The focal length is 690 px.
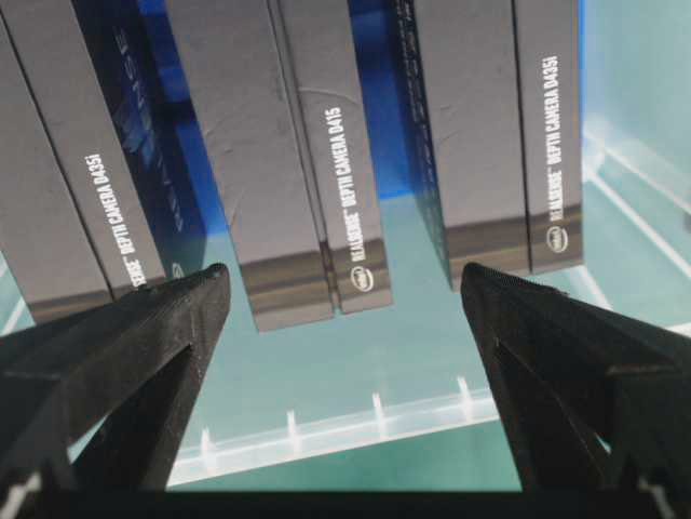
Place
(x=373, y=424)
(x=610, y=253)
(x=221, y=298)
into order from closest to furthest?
(x=221, y=298)
(x=373, y=424)
(x=610, y=253)

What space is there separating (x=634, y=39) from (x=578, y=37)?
0.083 m

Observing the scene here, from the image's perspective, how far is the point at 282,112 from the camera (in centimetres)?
22.9

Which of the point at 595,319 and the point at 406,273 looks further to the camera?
the point at 406,273

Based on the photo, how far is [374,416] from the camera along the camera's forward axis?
0.242 metres

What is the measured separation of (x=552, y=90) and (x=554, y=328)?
143 millimetres

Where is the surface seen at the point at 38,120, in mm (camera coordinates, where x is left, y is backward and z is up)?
(97, -224, 44)

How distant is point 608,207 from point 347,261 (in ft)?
0.449

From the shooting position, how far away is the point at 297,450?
0.239 meters

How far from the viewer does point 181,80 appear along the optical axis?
1.017 feet

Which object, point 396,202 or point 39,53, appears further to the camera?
point 396,202

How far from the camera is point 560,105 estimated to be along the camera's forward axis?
23.5 cm

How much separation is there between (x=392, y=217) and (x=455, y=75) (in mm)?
126

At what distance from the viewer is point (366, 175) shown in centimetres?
24.3

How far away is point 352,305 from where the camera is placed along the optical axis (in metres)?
0.270

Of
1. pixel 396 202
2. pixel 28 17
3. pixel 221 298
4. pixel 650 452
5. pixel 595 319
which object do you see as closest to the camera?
pixel 650 452

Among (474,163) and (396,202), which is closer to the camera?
(474,163)

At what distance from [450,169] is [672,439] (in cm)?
16.6

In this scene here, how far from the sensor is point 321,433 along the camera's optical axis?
239 mm

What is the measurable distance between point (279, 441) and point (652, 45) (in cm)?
21.8

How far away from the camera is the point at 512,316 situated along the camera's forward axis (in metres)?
0.129

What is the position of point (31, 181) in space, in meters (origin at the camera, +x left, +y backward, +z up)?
(0.103, -0.234, 0.025)

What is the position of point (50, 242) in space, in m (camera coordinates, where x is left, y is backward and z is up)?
(0.102, -0.246, 0.004)
